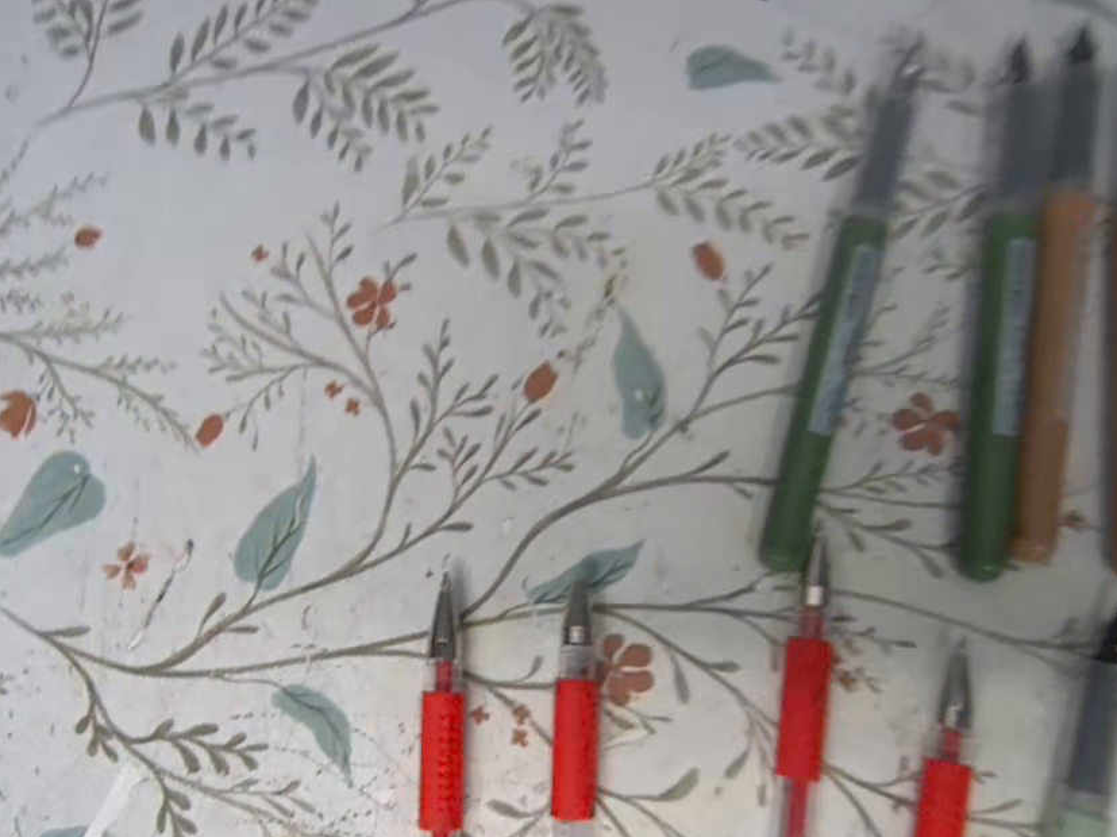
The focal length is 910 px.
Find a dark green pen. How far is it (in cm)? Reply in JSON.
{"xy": [850, 288], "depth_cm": 21.1}
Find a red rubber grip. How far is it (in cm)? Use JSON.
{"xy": [580, 698], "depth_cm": 20.7}
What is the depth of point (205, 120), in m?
0.243
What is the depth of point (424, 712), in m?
0.209
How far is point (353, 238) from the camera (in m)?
0.235
